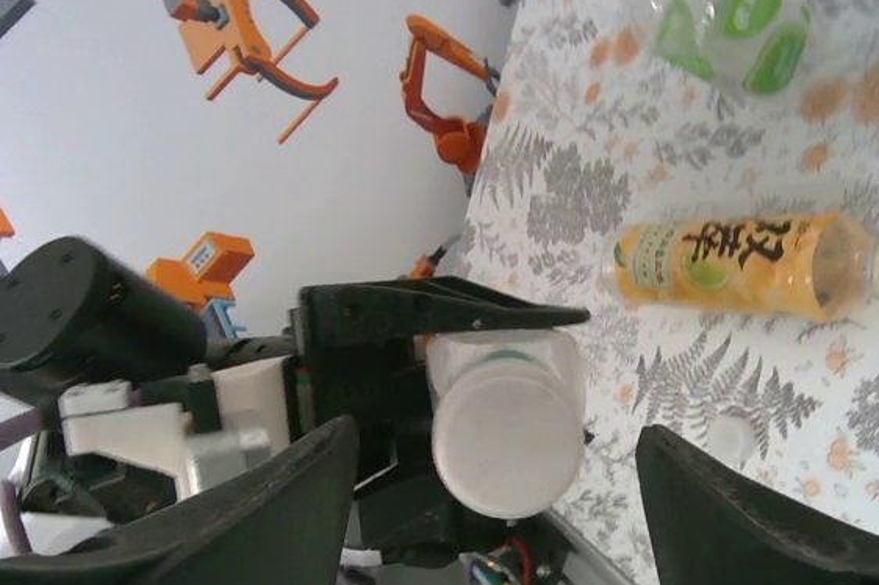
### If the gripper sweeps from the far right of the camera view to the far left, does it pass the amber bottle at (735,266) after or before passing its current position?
Before

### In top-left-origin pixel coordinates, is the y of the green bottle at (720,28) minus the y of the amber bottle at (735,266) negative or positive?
Negative

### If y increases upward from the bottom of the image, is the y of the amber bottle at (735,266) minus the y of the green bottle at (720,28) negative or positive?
Negative

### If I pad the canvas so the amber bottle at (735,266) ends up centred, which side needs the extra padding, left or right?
Right

